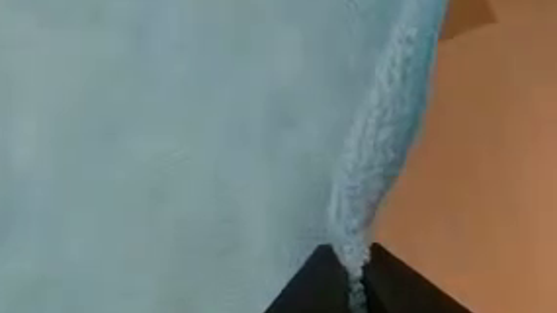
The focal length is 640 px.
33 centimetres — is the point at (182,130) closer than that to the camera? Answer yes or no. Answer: Yes.
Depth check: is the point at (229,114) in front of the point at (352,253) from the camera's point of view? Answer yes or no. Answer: No.
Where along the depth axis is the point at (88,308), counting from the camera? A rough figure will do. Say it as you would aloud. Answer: Twenty-two centimetres.
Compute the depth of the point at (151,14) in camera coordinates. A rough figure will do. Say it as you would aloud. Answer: Twenty-three centimetres.
